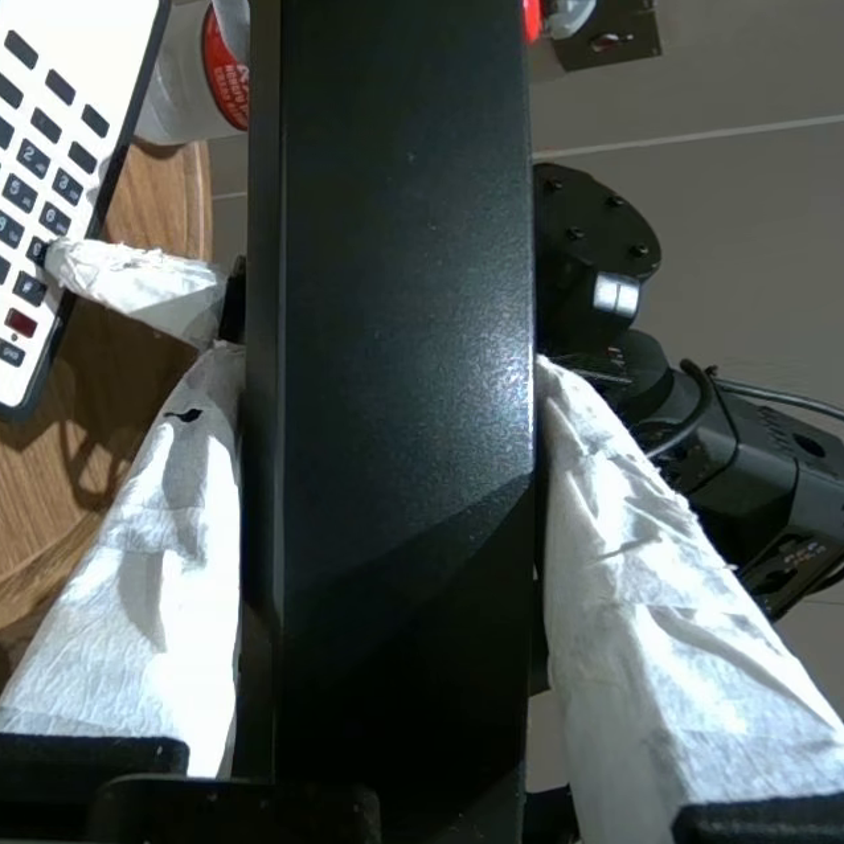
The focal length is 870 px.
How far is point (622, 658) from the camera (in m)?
0.074
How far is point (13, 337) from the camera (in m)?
0.335
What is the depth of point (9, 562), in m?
0.385
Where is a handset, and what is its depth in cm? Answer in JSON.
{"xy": [392, 332], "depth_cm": 9.8}
